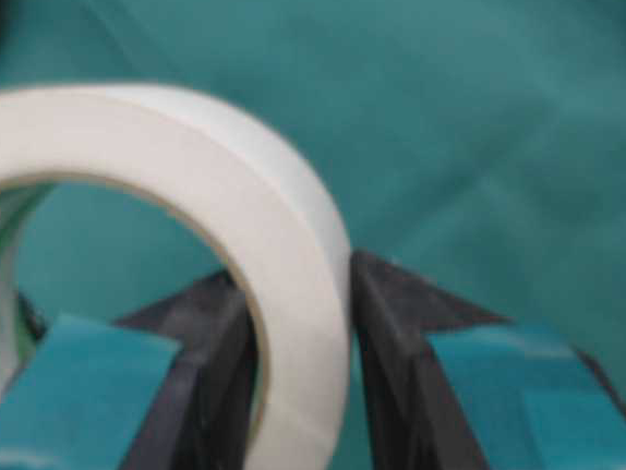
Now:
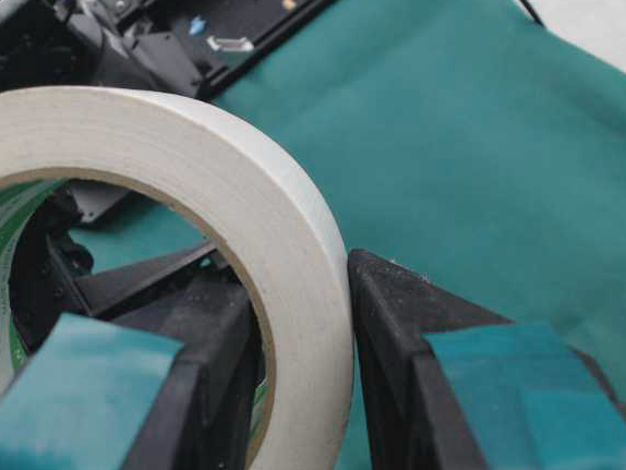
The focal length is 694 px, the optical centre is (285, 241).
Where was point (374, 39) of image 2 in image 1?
out of view
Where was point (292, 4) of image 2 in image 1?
out of view
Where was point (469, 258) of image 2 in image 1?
[331, 147]
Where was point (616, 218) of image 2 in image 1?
[480, 90]
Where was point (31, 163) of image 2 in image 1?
moved
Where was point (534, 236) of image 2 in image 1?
[397, 116]
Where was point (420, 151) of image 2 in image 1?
[266, 20]
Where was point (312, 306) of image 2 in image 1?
moved
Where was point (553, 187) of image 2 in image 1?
[413, 57]
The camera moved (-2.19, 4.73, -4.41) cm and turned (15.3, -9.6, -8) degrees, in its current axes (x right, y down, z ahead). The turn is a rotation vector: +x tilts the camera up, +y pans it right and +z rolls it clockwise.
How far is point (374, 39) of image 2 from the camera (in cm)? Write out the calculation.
Match in image 1: out of view, so can't triangulate
Depth ≈ 55.0 cm
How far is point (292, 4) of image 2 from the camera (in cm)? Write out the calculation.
Match in image 1: out of view, so can't triangulate
Depth ≈ 61.7 cm
